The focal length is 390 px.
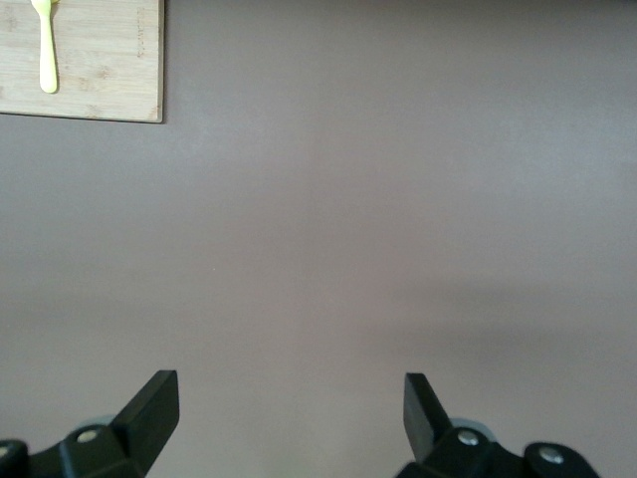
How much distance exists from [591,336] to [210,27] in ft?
2.471

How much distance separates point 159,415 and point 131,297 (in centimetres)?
54.9

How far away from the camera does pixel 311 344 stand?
0.624m

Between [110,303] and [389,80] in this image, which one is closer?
[389,80]

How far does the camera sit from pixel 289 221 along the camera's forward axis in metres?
0.596

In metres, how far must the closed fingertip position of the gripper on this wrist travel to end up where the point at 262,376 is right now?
0.506

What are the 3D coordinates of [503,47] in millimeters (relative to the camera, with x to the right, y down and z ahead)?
(262, -278, 549)

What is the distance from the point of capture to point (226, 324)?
0.623m

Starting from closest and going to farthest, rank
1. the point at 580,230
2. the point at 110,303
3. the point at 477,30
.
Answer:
1. the point at 477,30
2. the point at 580,230
3. the point at 110,303

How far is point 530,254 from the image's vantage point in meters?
0.592

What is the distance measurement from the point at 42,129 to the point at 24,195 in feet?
0.354

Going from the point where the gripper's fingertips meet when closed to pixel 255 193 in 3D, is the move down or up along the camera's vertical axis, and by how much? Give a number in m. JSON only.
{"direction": "up", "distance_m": 0.132}

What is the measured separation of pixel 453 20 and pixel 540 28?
0.125 meters

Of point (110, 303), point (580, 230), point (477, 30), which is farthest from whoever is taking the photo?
point (110, 303)

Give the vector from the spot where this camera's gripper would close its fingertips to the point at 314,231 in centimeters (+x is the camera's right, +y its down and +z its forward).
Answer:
(0.0, -7.4, 43.4)

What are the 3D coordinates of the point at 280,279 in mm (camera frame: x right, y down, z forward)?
(-64, 61, 610)

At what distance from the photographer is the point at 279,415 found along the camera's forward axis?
644 mm

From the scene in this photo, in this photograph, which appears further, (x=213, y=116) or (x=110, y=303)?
(x=110, y=303)

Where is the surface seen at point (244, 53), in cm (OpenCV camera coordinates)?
(-11.2, -27.4, 56.1)

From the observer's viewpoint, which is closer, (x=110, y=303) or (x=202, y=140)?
(x=202, y=140)

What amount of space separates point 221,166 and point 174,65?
16.2 cm

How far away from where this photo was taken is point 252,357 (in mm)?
630

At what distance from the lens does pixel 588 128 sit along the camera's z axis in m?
0.562

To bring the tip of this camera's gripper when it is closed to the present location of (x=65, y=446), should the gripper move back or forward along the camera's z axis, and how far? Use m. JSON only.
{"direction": "back", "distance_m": 0.062}

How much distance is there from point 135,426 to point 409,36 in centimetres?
58.8

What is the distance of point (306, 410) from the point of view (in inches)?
25.23

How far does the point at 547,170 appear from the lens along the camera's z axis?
0.573 m
